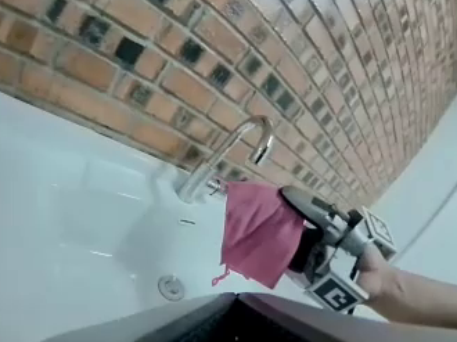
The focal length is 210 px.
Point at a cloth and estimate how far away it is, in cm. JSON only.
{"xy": [259, 233], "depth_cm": 28.0}
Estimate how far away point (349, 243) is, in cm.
25.1
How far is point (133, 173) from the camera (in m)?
0.417
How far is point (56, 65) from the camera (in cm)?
28.1
